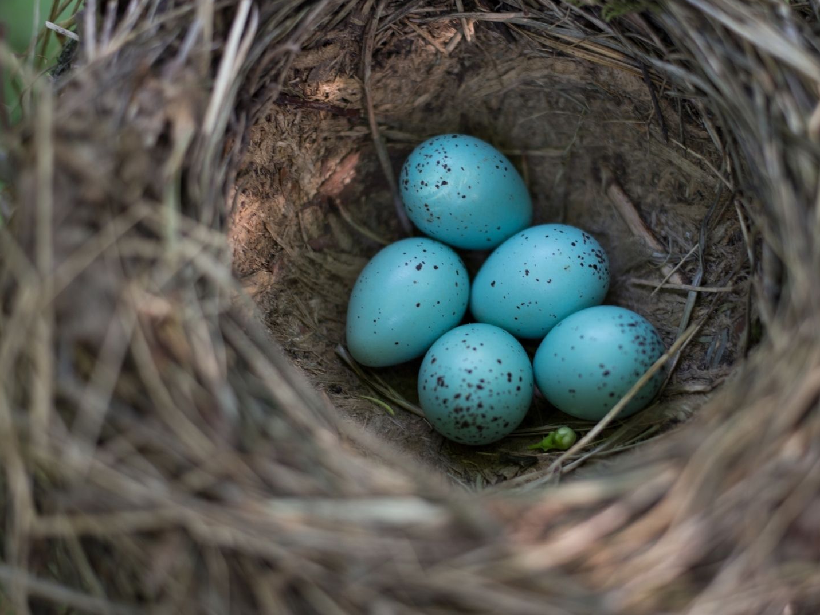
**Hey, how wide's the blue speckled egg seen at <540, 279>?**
The blue speckled egg seen at <540, 279> has a width of 1.8 centimeters.

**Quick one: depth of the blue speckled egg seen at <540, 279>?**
The distance between the lens and the blue speckled egg seen at <540, 279> is 17.9 centimeters.

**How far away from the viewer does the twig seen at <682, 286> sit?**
The twig seen at <682, 286> appears at a camera distance of 17.8 centimeters.

